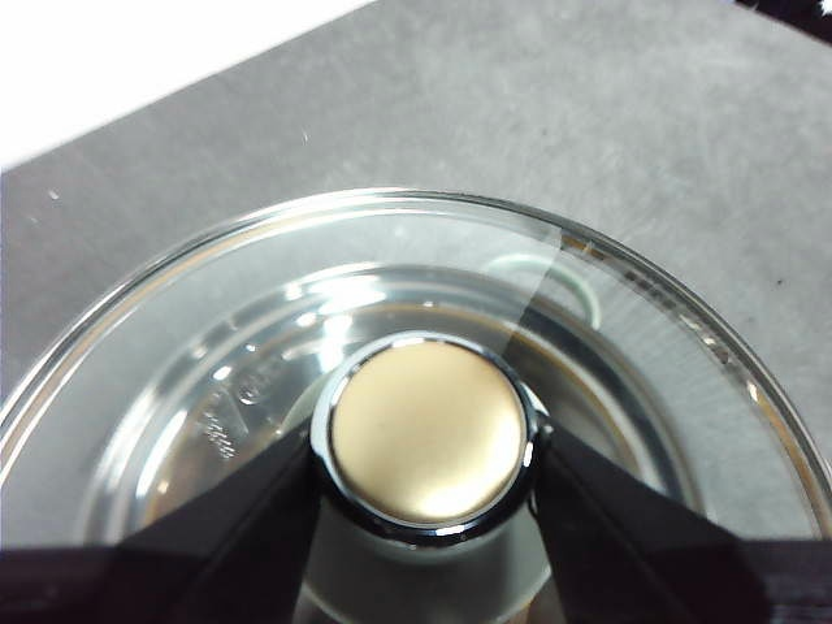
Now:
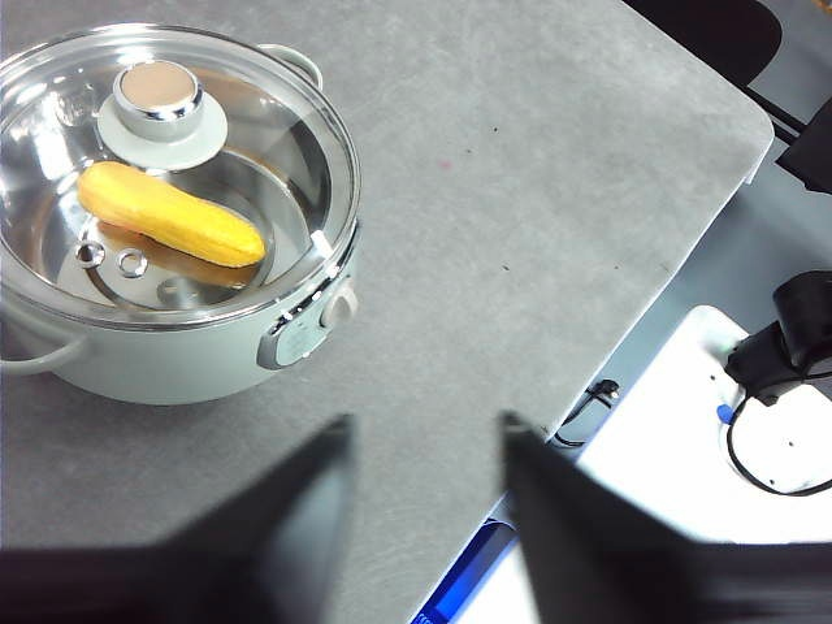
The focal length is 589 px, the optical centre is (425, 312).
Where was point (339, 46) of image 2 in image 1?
[551, 194]
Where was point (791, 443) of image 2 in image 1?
out of view
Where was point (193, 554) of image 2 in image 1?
on the gripper
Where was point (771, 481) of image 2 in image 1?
out of view
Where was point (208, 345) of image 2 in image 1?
out of view
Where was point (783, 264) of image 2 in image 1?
out of view
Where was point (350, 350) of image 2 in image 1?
out of view
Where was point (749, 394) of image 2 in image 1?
out of view
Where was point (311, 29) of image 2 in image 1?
[514, 177]
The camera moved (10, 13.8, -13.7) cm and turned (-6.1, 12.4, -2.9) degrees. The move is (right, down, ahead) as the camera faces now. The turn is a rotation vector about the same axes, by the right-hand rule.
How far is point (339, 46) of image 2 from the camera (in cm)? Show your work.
Same point in image 1: (551, 194)
Lens distortion: small
Corrected for the turn = (551, 194) rotated by (6.1, -12.4, 2.9) degrees = (431, 134)
Parallax in x = 431 - 339 = 92 px
Pixels from centre = 431 - 425 = 6 px
Depth = (focal length * move right - pixels from centre * move ahead) / parallax = (589 * 10 - 6 * (-13.7)) / 92 = (5890 - (-82.2)) / 92 = 5972.2 / 92 = 64.9 cm
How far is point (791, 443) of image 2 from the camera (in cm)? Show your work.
Same point in image 1: out of view, so can't triangulate
Depth by eye: about 55.1 cm
